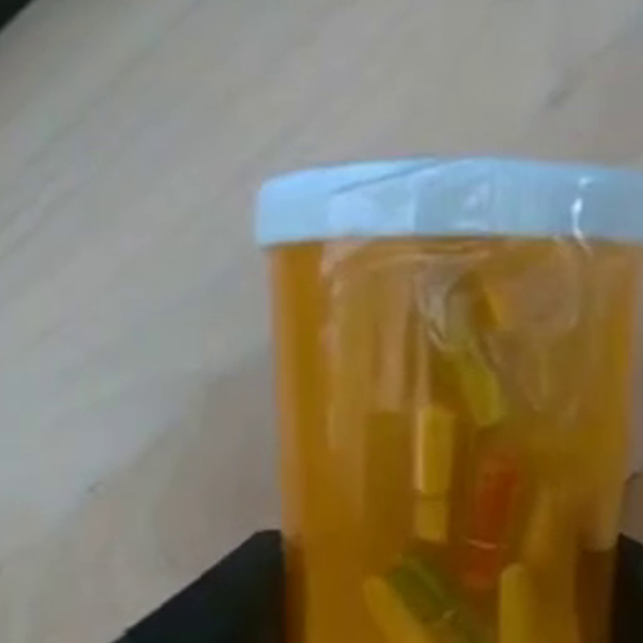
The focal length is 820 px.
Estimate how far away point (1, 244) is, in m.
0.123
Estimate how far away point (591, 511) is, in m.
0.086
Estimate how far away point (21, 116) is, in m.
0.121
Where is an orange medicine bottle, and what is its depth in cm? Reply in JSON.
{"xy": [453, 473], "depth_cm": 8.0}
